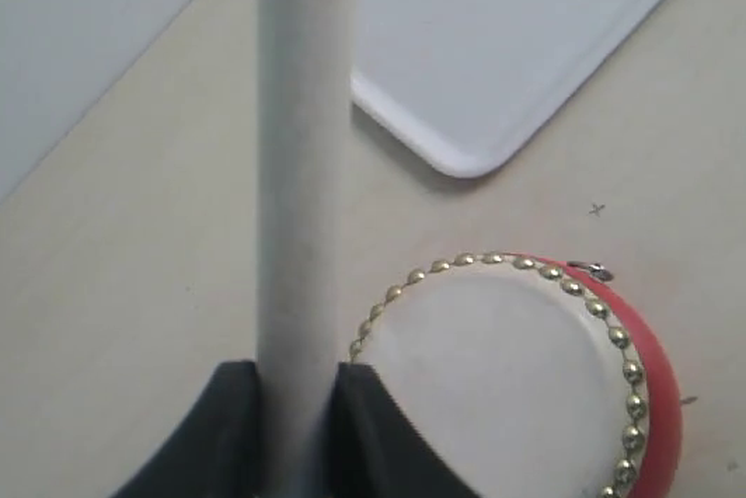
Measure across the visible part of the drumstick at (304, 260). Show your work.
Physical size ≈ 1.2 cm
Edges: (259, 260), (337, 261)
Apparent size = √((337 - 259)² + (261 - 260)²) = 78 px
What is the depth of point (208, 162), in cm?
54.1
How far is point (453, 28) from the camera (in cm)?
46.0
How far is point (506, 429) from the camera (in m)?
0.264
